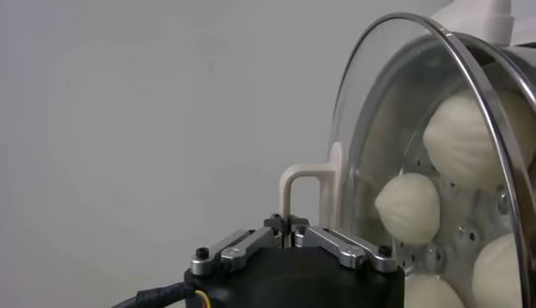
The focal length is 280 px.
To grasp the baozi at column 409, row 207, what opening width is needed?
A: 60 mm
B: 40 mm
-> A
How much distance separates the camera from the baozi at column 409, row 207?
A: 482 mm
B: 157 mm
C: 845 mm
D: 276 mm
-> D
